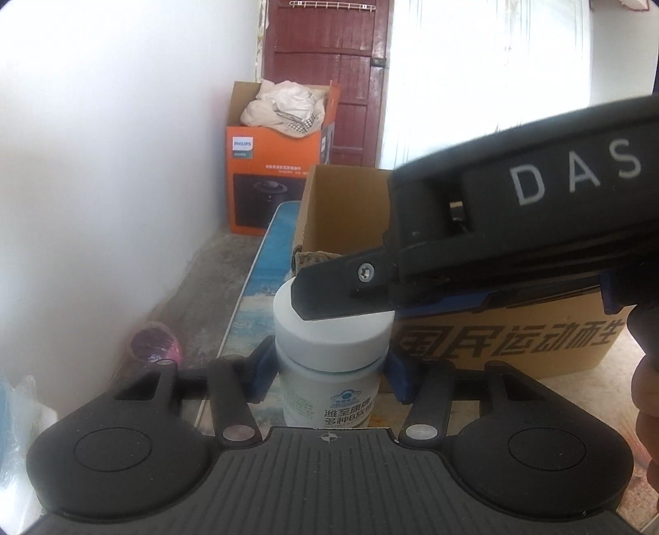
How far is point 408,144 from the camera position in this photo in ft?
6.073

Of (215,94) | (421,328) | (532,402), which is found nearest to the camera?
(532,402)

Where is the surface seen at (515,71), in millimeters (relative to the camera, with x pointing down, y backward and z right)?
(-1338, -1471, 1240)

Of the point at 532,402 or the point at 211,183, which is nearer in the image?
the point at 532,402

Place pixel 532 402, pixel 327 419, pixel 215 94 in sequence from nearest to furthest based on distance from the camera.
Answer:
pixel 532 402, pixel 327 419, pixel 215 94

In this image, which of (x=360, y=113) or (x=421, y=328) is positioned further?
(x=360, y=113)

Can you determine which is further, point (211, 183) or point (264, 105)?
point (211, 183)

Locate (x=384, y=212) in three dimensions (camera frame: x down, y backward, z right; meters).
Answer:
(-0.069, -0.357, 0.064)

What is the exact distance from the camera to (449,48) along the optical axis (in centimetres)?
146.5

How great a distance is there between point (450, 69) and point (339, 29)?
2.418ft

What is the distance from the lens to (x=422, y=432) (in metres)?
0.061

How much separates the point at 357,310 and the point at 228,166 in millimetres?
1332

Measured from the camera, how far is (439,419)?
0.216ft

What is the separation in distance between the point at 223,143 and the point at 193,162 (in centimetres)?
31.3

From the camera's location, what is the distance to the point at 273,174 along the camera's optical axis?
4.083 feet

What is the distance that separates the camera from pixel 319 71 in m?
1.629

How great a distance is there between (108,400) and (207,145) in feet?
4.382

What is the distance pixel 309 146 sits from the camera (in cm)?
116.1

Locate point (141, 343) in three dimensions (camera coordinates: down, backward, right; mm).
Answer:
(199, -720, -517)

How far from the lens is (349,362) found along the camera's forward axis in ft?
0.363

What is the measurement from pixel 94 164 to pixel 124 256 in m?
0.282

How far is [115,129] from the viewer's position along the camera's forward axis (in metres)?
0.588

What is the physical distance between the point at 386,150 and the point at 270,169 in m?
0.967
